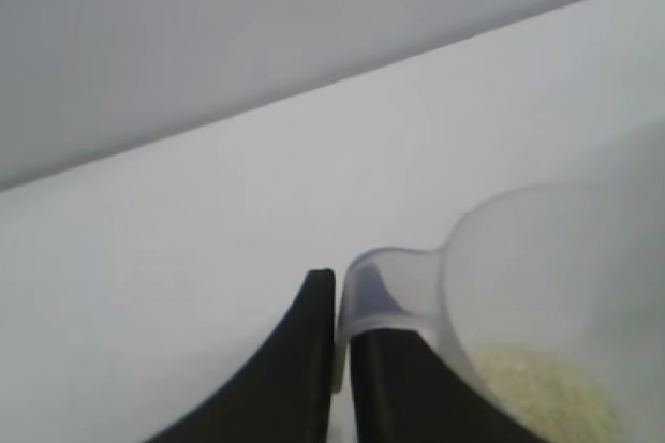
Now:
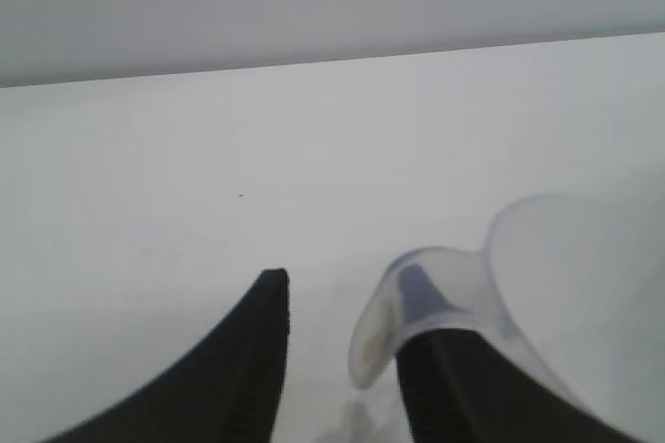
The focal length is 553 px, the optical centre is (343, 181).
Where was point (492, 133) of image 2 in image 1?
[430, 143]
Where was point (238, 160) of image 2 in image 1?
[172, 231]
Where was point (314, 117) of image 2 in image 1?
[248, 167]
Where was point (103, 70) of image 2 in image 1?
[35, 167]
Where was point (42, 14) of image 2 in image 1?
out of view
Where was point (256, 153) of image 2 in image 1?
[190, 220]
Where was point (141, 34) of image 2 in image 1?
[62, 124]
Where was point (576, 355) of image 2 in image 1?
[533, 370]
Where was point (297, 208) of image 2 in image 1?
[234, 270]
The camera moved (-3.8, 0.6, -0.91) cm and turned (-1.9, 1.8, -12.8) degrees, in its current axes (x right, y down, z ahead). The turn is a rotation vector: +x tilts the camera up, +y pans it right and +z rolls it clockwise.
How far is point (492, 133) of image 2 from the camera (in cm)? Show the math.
Same point in image 1: (430, 143)
Lens distortion: small
With the camera's turn undone = (430, 143) rotated by (1.9, -1.8, 12.8) degrees = (421, 143)
Parallax in x = 421 - 492 = -71 px
Pixels from centre = 421 - 343 = 78 px
Depth = (focal length * move right - pixels from centre * move ahead) / parallax = (553 * (-3.8) - 78 * (-0.91)) / (-71) = (-2101.4 - (-70.98)) / (-71) = -2030.42 / (-71) = 28.6 cm
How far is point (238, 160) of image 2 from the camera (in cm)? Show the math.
Same point in image 1: (172, 231)
Lens distortion: small
With the camera's turn undone = (172, 231) rotated by (1.9, -1.8, 12.8) degrees = (148, 172)
Parallax in x = 148 - 238 = -90 px
Pixels from centre = 148 - 343 = -195 px
Depth = (focal length * move right - pixels from centre * move ahead) / parallax = (553 * (-3.8) - (-195) * (-0.91)) / (-90) = (-2101.4 - 177.45) / (-90) = -2278.85 / (-90) = 25.3 cm
